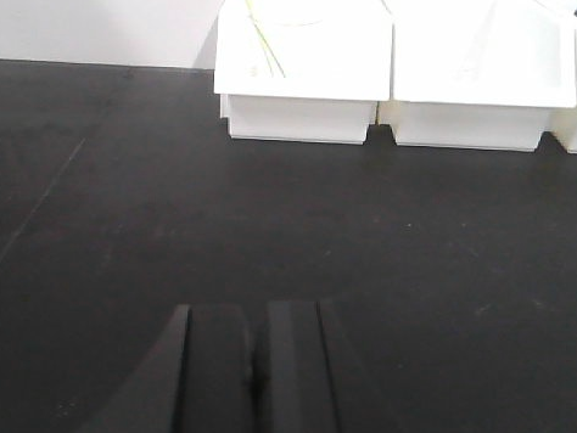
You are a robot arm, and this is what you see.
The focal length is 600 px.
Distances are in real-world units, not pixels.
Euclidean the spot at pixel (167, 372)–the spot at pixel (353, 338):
11 in
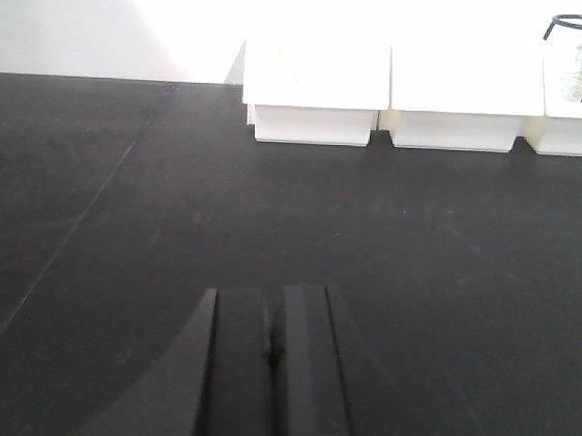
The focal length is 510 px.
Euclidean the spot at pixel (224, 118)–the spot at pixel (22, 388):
16 in
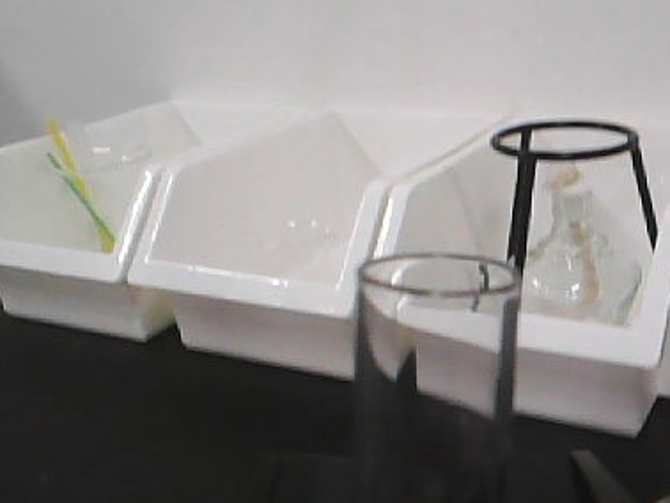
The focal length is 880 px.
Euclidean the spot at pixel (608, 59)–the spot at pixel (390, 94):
7 in
